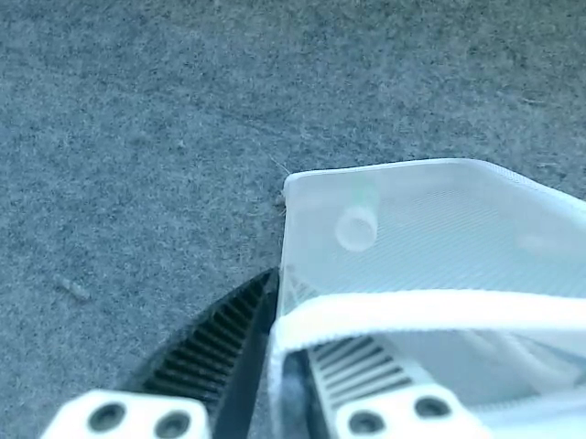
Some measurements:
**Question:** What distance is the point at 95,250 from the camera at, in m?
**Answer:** Roughly 0.270 m.

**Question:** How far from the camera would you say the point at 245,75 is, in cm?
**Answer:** Roughly 26.8 cm.

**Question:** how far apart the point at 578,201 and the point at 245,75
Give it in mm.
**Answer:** Roughly 221 mm.

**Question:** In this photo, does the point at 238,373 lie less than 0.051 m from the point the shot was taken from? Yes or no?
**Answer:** No.

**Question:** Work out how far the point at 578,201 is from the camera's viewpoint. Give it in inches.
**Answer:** Roughly 10.0 in.

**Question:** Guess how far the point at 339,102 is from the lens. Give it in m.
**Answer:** Roughly 0.266 m.

